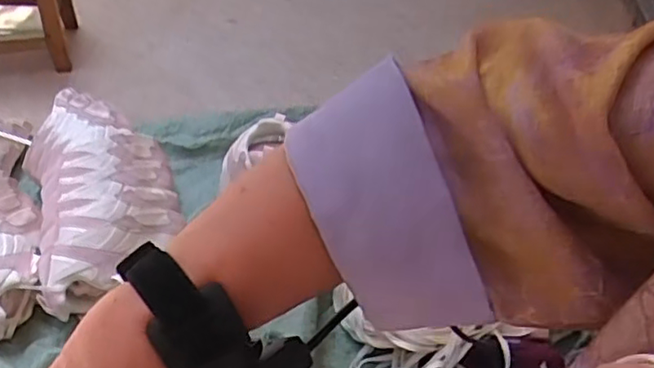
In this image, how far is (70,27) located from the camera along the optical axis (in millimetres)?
1616

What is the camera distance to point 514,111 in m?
0.251

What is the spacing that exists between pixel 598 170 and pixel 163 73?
1346 mm

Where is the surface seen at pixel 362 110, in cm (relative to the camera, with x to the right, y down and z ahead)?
(1.4, -3.1, 26.9)

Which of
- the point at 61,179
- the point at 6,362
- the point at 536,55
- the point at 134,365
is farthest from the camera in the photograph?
the point at 61,179

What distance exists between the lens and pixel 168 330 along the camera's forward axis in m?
0.232

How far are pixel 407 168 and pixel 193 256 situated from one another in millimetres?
96

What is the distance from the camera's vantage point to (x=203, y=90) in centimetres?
148.7

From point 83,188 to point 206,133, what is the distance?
0.390 m

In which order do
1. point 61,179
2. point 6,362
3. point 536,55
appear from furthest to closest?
point 61,179, point 6,362, point 536,55

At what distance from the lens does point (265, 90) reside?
4.925 feet

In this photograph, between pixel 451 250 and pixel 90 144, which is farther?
pixel 90 144

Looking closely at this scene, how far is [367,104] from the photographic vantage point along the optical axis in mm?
269

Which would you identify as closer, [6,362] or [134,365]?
[134,365]

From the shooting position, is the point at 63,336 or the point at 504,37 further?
the point at 63,336

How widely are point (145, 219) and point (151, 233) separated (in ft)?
0.082

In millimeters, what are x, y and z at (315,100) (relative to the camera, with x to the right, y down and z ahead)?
(-32, -207, 1552)

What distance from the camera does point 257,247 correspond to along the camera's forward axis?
247 mm

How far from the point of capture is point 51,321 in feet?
2.874

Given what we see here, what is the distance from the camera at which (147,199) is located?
98.1 cm

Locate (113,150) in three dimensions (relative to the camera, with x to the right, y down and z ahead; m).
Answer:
(-0.370, -0.058, 1.027)

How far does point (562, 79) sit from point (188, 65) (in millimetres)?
1305

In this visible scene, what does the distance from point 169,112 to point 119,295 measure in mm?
1318
